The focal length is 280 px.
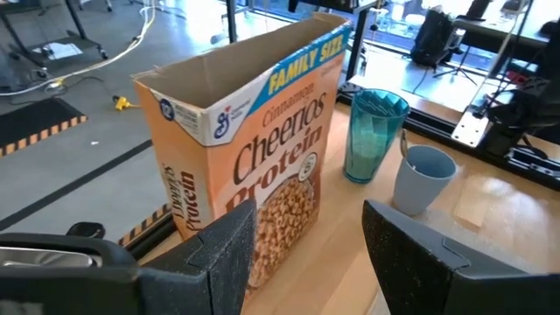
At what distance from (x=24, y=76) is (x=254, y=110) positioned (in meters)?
3.19

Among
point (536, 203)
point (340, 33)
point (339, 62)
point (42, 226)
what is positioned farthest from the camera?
point (42, 226)

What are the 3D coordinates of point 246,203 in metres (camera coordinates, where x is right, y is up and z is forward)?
(-0.013, -0.015, 0.100)

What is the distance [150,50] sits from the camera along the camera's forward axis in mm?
3008

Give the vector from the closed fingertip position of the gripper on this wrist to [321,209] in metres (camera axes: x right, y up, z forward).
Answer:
(0.057, -0.065, 0.377)

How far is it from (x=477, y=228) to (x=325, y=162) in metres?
0.28

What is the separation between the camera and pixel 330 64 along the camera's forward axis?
0.882ft

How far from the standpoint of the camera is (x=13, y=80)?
2361mm

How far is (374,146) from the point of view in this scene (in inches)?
18.58

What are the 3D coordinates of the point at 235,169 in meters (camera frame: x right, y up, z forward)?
(-0.035, -0.006, 0.212)

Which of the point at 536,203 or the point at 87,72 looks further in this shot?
the point at 87,72

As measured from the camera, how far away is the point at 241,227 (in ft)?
0.26

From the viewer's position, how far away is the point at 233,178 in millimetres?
215

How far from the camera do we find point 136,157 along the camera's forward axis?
5.932 ft

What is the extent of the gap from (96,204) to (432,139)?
162.6 centimetres

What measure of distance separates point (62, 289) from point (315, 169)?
0.36 metres

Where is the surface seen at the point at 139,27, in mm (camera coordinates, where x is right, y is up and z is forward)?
(-1765, 1643, 3463)

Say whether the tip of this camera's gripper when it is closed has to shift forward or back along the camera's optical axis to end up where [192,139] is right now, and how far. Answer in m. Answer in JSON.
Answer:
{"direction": "forward", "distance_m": 0.057}

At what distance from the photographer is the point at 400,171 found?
0.46m

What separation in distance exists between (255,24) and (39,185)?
2840 millimetres

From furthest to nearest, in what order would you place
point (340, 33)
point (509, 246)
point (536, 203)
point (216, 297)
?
1. point (536, 203)
2. point (509, 246)
3. point (340, 33)
4. point (216, 297)

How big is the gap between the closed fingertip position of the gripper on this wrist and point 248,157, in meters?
0.12

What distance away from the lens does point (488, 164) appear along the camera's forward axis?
58.7 centimetres

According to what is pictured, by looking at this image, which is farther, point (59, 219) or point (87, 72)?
point (87, 72)

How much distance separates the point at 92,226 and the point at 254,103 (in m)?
0.21

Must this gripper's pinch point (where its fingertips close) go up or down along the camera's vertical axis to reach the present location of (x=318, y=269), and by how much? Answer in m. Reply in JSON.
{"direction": "down", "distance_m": 0.138}

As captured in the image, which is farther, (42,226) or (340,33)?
(42,226)
